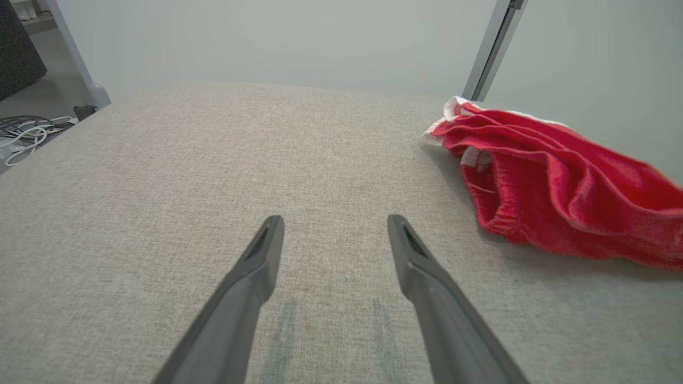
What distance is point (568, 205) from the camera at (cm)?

Maybe 12.4 centimeters.

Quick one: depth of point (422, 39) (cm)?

Its depth is about 58.6 centimeters.

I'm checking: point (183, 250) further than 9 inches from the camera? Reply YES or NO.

NO

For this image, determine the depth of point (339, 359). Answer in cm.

12.5 centimeters or so.

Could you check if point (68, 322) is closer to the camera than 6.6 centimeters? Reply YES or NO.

NO

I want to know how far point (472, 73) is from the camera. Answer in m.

Maybe 0.635 meters.

